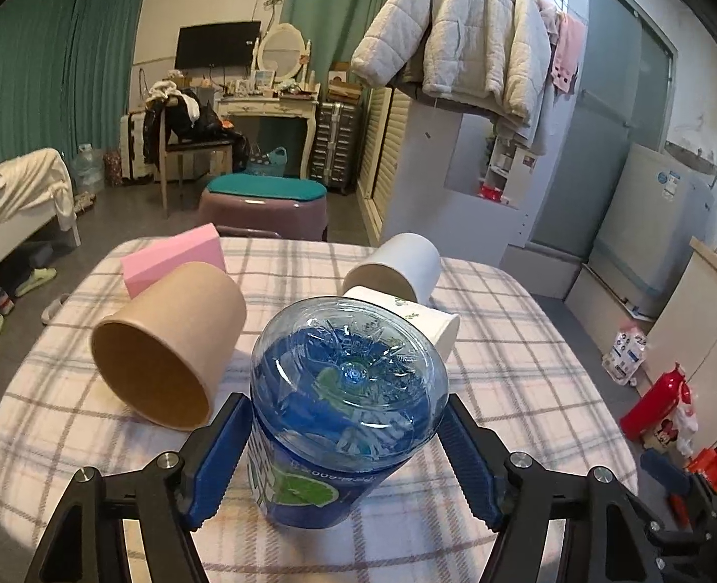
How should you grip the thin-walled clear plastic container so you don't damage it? Close your jaws gently around its sides, using just enough force to stop it slipping without crushing the plastic.
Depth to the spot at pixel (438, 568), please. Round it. 12 centimeters.
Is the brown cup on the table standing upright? No, the brown cup is lying on its side.
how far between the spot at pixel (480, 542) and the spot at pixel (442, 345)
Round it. 14 centimeters.
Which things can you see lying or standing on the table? Clear plastic container with a blue label, brown cup, pink block, white cylindrical objects
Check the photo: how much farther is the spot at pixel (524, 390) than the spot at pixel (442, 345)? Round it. 5 centimeters.
